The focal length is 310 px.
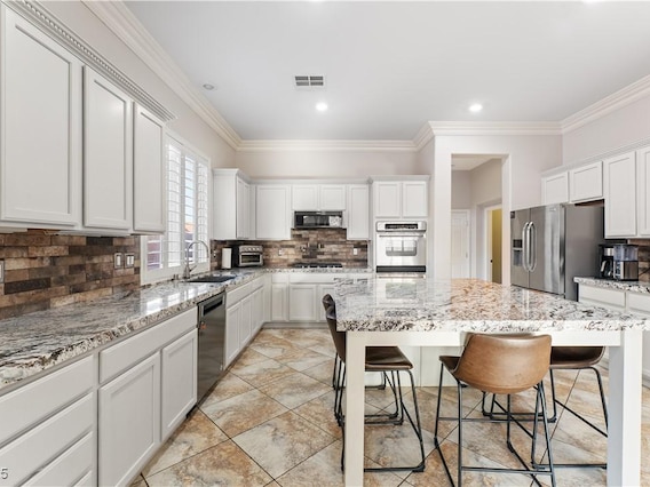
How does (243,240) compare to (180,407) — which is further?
(243,240)

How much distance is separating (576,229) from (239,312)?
395cm

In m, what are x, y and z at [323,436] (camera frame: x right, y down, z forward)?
(-0.02, 1.30, 2.09)

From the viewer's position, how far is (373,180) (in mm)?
4845

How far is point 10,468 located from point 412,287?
239 centimetres

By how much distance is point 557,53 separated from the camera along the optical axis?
2886 millimetres

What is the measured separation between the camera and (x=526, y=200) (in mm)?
4606

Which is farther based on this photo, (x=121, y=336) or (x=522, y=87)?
(x=522, y=87)

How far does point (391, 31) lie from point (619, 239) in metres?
3.48

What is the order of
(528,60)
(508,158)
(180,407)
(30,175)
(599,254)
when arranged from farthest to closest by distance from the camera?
(508,158)
(599,254)
(528,60)
(180,407)
(30,175)

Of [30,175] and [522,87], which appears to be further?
[522,87]

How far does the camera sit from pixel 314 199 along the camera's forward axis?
16.4 feet

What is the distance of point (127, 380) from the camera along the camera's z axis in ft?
4.73

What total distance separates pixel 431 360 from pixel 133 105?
9.86 ft

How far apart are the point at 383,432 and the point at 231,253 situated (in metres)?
3.39

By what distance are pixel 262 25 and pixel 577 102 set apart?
151 inches

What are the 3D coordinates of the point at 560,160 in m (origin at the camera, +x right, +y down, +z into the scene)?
(3.33, -1.18, 4.61)

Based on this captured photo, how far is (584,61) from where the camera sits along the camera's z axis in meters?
3.03

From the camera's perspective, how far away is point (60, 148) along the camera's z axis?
4.48 ft

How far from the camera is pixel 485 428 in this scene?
225 centimetres

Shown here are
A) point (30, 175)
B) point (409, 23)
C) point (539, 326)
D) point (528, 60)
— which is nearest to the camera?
point (30, 175)

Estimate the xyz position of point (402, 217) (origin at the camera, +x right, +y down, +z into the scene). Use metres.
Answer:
(1.17, -0.39, 4.84)

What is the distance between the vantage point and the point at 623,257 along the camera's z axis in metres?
3.30
